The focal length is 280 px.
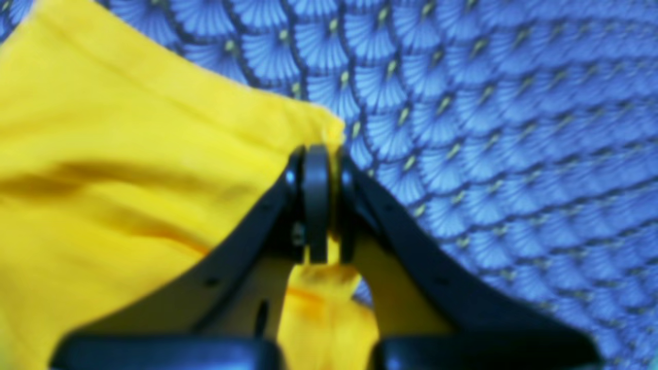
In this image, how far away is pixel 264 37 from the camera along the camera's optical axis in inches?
6.01

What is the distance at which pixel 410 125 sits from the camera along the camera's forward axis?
17.0 cm

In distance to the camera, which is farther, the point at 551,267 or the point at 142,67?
the point at 551,267

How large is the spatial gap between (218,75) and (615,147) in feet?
0.885

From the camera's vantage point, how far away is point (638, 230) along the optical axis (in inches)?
8.09

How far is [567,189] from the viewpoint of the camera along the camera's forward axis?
0.639 ft

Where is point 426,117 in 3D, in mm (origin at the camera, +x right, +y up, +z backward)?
(59, 41, -172)

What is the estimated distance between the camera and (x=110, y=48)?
140 millimetres

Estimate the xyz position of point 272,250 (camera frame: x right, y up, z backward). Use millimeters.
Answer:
(-16, -18, -76)

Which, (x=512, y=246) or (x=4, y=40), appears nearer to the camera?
(x=4, y=40)

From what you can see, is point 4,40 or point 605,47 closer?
point 4,40

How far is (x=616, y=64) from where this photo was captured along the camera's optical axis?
193 millimetres

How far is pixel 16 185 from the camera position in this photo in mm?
130

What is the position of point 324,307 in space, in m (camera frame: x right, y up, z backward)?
(-0.003, -0.068, -0.158)

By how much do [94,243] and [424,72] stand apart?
0.202 metres

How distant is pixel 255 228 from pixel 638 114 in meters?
0.279

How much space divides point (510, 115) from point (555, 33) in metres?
0.064

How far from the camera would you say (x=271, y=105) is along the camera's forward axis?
15.4cm

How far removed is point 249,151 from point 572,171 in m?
0.217

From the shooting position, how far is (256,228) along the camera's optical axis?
75 mm
